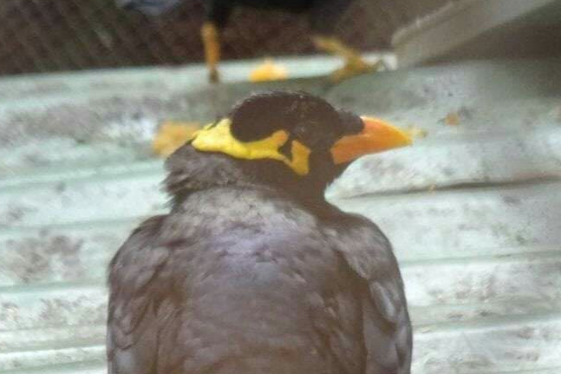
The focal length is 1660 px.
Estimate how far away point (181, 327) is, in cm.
45.3
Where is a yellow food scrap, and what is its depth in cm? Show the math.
Position in the image: (172, 136)
Endpoints: (152, 148), (198, 123)
Apparent size = sqrt((198 - 152)^2 + (148 - 123)^2) = 52 px
Real size: about 2.3 cm
Distance from the camera = focal length * real size / apparent size = 1660 * 2.3 / 52 = 73.4 cm
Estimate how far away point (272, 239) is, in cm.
46.4
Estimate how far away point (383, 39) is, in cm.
92.9
